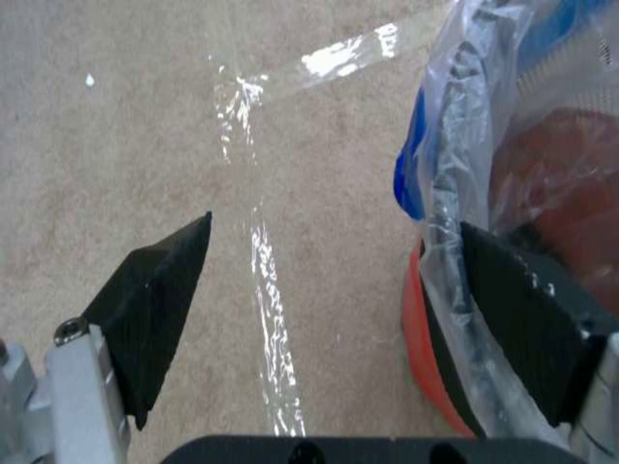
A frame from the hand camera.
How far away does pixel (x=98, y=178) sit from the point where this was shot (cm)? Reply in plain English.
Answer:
The distance from the camera to pixel (x=98, y=178) is 42.9 cm.
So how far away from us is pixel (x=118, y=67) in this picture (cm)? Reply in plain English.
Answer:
In this image, the depth of pixel (x=118, y=67) is roughly 47.2 cm.
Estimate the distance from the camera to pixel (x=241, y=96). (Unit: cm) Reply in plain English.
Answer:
As far as I can tell, pixel (x=241, y=96) is 44.4 cm from the camera.
